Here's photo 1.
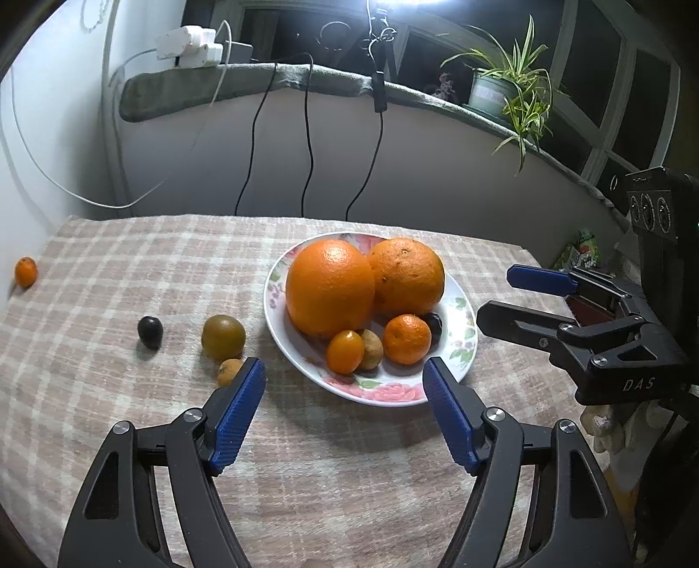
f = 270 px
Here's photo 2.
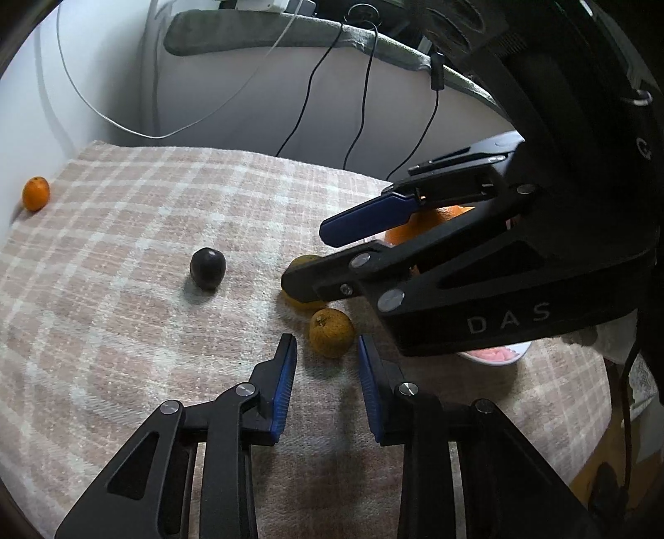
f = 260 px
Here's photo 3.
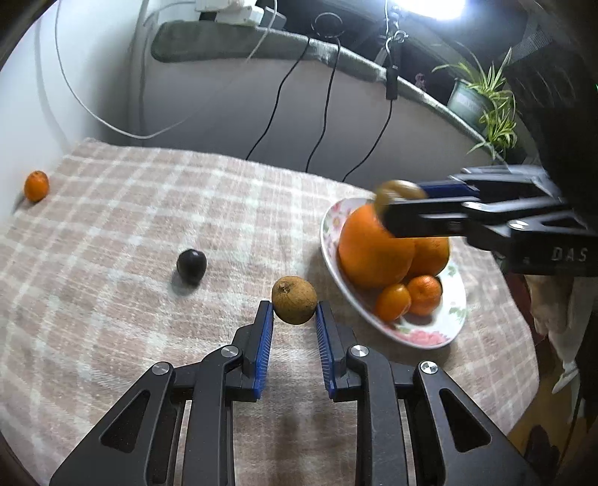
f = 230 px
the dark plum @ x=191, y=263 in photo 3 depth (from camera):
151 millimeters.
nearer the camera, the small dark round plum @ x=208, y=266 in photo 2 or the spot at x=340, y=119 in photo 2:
The small dark round plum @ x=208, y=266 in photo 2.
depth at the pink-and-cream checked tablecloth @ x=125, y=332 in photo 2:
108 millimeters.
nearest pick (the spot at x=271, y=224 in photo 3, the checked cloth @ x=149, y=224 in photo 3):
The checked cloth @ x=149, y=224 in photo 3.
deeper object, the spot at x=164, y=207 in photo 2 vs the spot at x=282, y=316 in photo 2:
The spot at x=164, y=207 in photo 2.
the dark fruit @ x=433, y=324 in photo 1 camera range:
209 millimeters.
